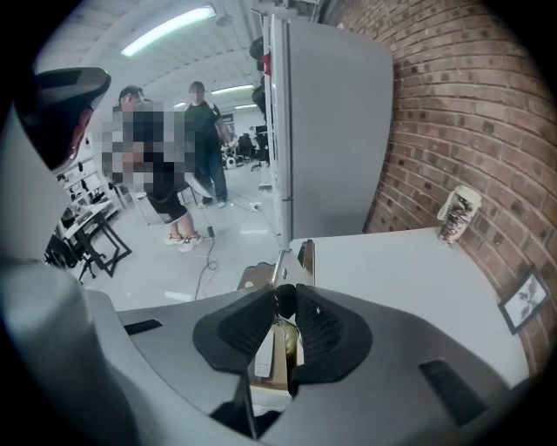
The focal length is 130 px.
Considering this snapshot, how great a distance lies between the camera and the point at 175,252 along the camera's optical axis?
126.3 centimetres

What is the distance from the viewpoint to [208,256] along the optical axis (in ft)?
4.06

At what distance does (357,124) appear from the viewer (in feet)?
1.45

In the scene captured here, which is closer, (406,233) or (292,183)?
(406,233)

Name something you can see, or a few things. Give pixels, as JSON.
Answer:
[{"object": "drawer", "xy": [251, 277]}]

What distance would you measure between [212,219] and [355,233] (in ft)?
5.79

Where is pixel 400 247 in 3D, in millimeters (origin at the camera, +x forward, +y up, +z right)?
(274, -66, 298)

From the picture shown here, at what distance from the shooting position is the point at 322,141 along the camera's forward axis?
1.593ft

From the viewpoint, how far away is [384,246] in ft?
0.93

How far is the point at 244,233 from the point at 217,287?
67.9 cm

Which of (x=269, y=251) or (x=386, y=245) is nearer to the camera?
(x=386, y=245)

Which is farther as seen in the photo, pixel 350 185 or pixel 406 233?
pixel 350 185

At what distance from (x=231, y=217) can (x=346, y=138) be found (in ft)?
5.49

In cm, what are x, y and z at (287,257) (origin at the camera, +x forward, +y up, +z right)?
(12.1, -3.3, 0.2)

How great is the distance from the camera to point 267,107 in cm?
74.7

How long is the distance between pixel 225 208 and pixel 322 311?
2133 millimetres

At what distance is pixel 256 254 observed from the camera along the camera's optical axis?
125.7cm

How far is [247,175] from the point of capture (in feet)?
10.68
